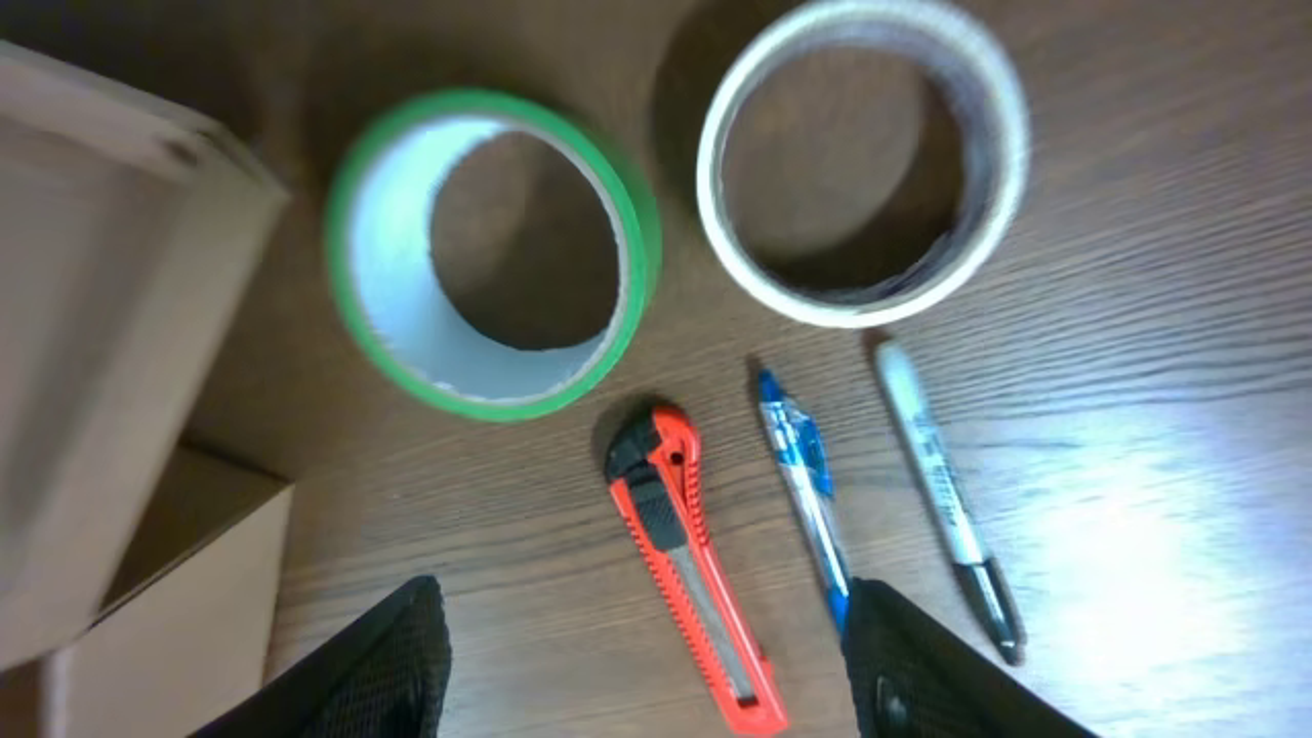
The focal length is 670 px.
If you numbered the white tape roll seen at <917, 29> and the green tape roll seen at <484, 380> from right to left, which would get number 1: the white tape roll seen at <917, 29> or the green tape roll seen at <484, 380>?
the white tape roll

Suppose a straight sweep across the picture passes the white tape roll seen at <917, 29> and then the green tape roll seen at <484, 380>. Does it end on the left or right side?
left

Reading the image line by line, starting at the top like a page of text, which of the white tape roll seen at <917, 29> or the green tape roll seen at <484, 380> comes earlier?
the white tape roll

